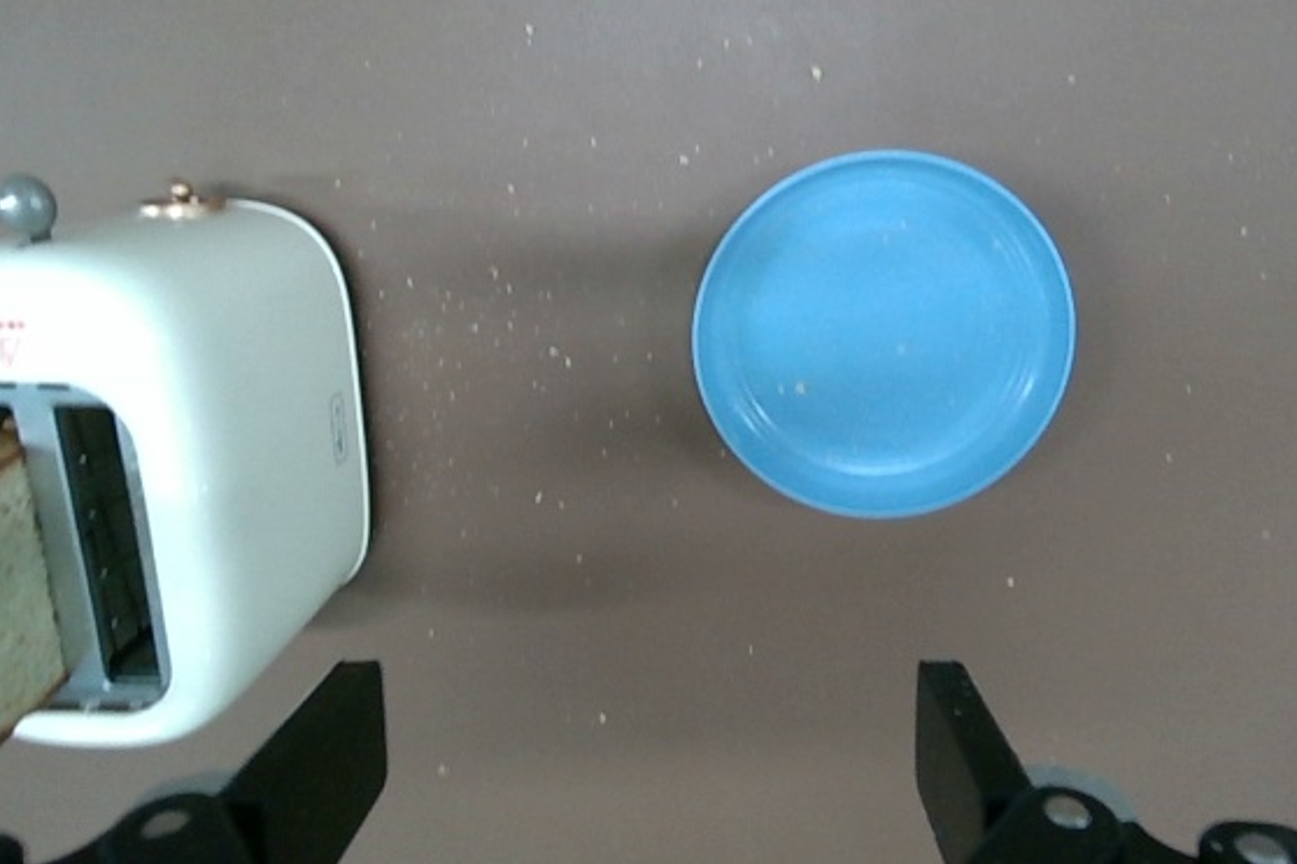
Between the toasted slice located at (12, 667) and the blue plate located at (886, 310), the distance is 42 cm.
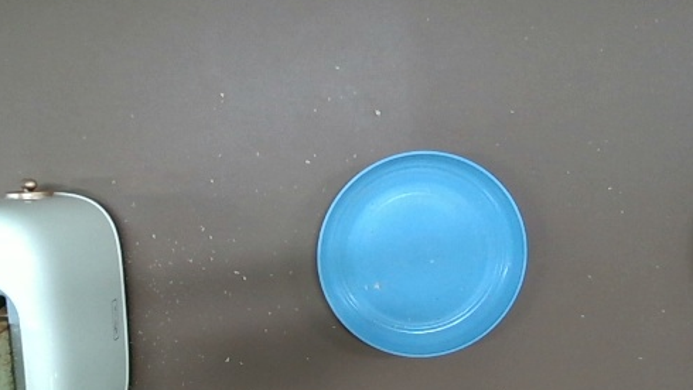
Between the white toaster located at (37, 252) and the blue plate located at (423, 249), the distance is 34 cm.
